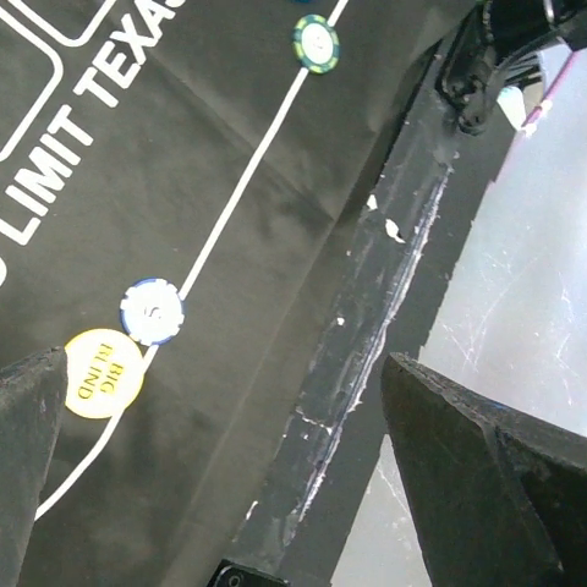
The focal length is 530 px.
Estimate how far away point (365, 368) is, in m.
0.416
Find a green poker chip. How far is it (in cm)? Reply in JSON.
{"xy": [317, 43], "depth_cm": 37.4}
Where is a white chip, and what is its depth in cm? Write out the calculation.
Position in the image: (151, 305)
Endpoints: (152, 279), (152, 345)
Size in the image = 345 - 279 = 66 px
Real size: about 3.9 cm
Distance = focal length * real size / size in the image = 530 * 3.9 / 66 = 31.3 cm
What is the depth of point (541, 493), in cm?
7.4
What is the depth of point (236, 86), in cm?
34.1
